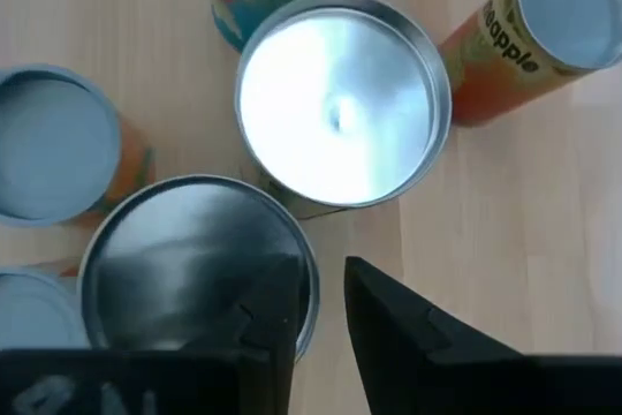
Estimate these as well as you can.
**Question:** How far ahead along the tool axis is the orange-sided can @ (526, 45) from the TCP, in cm?
**Answer:** 10.0 cm

**Question:** left or right to line up w/ the orange-sided can @ (526, 45)?
**Answer:** Right

